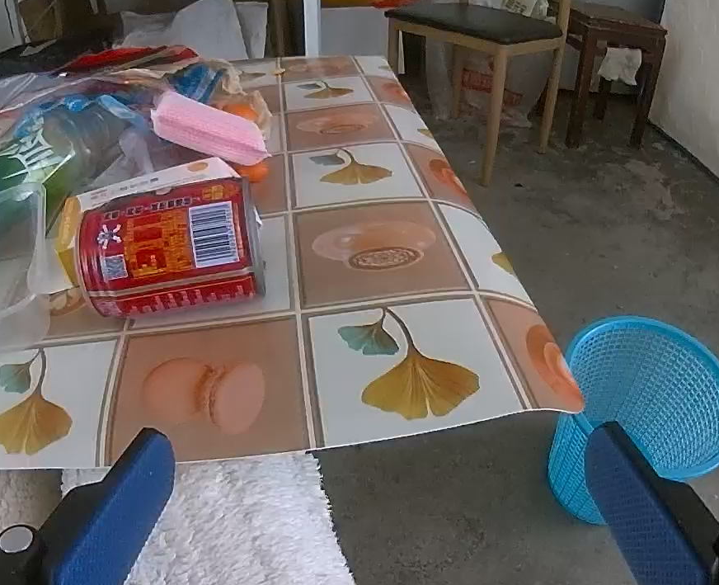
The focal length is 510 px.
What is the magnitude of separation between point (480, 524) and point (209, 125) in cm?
59.8

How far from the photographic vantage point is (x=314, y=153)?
407mm

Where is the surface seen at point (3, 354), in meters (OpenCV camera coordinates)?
(-0.205, 0.035, 0.239)

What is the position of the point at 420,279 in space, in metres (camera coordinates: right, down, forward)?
(0.033, -0.007, 0.279)

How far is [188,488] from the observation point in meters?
0.218

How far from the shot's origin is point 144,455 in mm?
97

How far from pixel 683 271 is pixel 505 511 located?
2.554 feet

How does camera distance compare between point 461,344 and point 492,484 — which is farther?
point 492,484

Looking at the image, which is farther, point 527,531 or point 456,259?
point 527,531

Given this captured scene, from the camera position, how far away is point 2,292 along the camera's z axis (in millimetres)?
282

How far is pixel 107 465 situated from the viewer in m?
0.192

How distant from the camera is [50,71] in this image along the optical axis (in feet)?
3.752

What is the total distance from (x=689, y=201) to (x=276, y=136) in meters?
1.350

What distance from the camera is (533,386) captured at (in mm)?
226

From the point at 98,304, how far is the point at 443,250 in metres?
0.197

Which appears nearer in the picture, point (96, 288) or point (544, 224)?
point (96, 288)

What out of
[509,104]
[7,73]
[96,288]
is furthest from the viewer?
[509,104]

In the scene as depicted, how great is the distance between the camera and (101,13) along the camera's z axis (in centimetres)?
185.6

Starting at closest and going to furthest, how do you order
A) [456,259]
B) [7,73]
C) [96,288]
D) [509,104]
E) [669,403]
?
[96,288], [456,259], [669,403], [7,73], [509,104]

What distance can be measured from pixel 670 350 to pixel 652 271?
51.3 centimetres

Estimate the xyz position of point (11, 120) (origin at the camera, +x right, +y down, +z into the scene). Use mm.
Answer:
(-506, -247, 579)

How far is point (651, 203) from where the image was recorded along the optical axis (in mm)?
1261

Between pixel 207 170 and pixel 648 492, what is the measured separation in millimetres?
316
